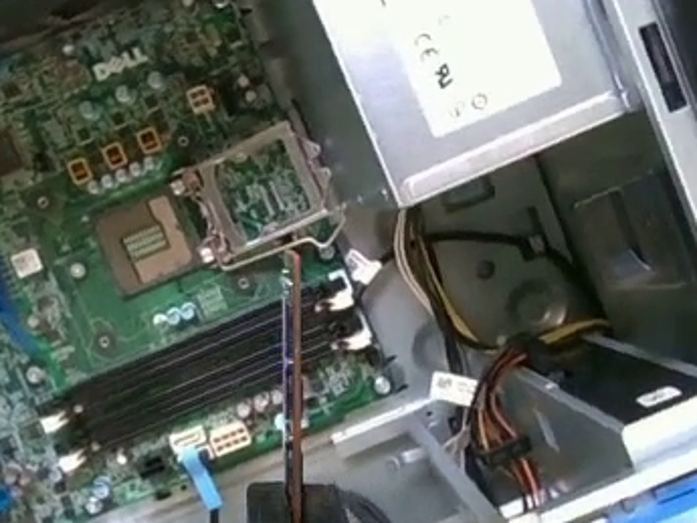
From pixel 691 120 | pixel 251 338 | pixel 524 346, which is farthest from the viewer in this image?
pixel 251 338

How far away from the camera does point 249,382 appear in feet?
1.268

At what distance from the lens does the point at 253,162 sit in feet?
1.270

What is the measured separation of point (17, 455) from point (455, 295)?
0.235 metres

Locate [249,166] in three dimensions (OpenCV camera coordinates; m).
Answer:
(-0.049, -0.046, 0.387)

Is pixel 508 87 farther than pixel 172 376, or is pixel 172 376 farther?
pixel 172 376

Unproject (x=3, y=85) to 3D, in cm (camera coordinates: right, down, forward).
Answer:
(-16.7, -8.5, 37.0)

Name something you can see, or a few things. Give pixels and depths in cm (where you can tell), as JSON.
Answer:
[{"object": "ram", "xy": [291, 384]}, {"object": "motherboard", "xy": [57, 265], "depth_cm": 37.8}]

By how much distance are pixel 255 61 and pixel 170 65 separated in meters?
0.041

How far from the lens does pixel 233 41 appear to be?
383 mm

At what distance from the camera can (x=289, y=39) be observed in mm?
331

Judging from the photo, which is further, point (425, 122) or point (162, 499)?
point (162, 499)

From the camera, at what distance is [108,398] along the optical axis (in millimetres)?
378

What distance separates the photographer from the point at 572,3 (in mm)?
257

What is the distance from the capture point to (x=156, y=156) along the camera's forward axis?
15.00 inches

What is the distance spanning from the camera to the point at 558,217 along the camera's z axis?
416 millimetres

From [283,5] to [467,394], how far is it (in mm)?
190

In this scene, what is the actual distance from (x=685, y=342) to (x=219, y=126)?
221 mm
